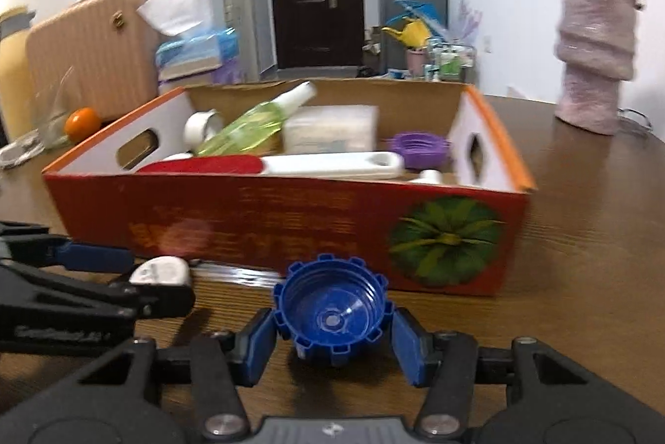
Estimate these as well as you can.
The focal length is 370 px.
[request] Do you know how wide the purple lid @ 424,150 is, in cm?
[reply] Somewhere near 5.1cm.
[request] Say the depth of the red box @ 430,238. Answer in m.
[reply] Roughly 0.177m.
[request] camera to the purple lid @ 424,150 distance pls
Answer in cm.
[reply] Its depth is about 31.0cm.
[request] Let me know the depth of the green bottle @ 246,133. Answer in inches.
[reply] Looks like 12.7in.
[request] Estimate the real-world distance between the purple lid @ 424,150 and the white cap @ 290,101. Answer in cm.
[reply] roughly 13.5cm
